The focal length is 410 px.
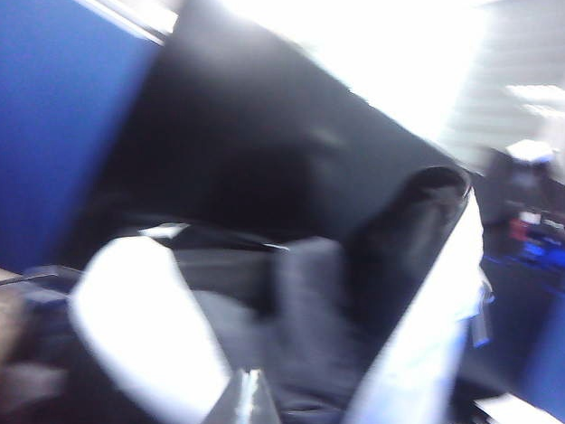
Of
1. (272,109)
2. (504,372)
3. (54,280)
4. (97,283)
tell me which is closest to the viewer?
(97,283)

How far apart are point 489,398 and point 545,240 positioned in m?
0.600

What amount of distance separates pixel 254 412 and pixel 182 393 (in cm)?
23.4

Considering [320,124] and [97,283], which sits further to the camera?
[320,124]

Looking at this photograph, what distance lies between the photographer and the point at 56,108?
551 millimetres

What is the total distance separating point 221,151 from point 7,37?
297 millimetres

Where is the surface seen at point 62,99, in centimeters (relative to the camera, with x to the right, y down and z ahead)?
(-29.1, -14.8, 55.1)

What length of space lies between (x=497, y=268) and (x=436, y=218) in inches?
18.23

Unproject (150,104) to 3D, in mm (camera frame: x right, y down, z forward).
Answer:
(-146, -119, 458)

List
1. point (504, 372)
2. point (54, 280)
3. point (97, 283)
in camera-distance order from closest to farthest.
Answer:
point (97, 283)
point (54, 280)
point (504, 372)

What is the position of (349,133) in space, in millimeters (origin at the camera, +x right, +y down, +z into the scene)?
(95, -112, 582)

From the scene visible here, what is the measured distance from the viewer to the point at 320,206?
0.591m

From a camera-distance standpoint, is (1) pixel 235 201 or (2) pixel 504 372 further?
(2) pixel 504 372

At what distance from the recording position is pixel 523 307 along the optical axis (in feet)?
2.692

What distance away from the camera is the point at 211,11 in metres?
0.468

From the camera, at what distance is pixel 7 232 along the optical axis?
1.842 feet

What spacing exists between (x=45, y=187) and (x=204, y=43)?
0.984ft

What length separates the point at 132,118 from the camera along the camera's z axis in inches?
17.84

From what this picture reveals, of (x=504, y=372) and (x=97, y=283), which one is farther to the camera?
(x=504, y=372)

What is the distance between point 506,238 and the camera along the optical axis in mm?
412

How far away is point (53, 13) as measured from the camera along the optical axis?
20.57 inches

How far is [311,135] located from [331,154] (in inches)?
1.68

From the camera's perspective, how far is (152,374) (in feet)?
0.955
